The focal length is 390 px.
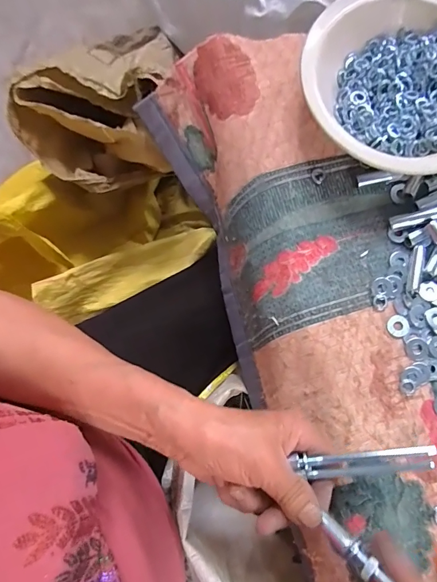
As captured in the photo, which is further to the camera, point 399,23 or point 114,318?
point 114,318

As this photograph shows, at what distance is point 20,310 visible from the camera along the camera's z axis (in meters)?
0.311

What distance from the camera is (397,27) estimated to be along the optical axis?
0.355 metres

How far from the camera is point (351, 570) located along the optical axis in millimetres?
269

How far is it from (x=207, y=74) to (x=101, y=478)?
37.7cm

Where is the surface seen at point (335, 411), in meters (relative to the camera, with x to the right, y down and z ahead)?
(0.096, 0.098, 0.300)

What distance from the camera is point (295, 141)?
36.1 cm

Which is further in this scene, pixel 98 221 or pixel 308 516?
pixel 98 221

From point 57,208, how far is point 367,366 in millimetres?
625

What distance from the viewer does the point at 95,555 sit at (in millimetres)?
257

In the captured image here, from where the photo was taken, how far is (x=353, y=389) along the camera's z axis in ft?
0.996

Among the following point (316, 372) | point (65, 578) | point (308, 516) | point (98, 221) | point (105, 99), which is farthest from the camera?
point (98, 221)

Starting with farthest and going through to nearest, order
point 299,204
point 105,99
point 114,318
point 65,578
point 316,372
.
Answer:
point 105,99
point 114,318
point 299,204
point 316,372
point 65,578

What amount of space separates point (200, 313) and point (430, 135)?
279 mm

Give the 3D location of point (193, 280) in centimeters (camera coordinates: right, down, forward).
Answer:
(-2.6, -0.9, 47.2)

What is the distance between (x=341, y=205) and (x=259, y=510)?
0.856 ft

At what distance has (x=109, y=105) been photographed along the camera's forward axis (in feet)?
2.345

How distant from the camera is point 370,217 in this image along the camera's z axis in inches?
13.61

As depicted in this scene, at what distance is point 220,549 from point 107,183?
54.2 cm

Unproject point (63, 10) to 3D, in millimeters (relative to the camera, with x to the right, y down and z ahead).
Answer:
(-347, -642, 1054)

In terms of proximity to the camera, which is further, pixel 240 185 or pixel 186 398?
pixel 240 185

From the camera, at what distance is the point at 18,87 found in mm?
655

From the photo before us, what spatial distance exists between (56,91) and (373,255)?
581 mm
